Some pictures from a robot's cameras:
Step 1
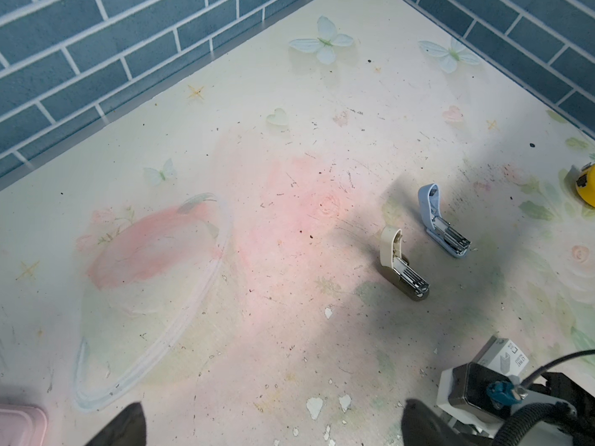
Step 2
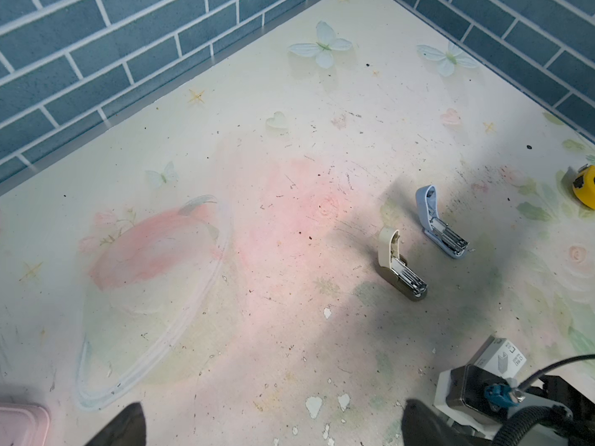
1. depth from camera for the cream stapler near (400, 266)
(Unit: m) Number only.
0.374
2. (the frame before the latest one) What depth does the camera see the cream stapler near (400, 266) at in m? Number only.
0.369
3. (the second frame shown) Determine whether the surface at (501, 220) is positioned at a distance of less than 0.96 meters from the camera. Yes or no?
Yes
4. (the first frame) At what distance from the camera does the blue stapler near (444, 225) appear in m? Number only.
0.406
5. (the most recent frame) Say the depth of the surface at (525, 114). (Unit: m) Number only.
0.549
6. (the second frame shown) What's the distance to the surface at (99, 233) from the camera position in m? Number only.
0.347
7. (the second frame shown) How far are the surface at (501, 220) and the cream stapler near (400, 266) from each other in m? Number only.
0.193
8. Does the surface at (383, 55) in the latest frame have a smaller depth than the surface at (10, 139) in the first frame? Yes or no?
No
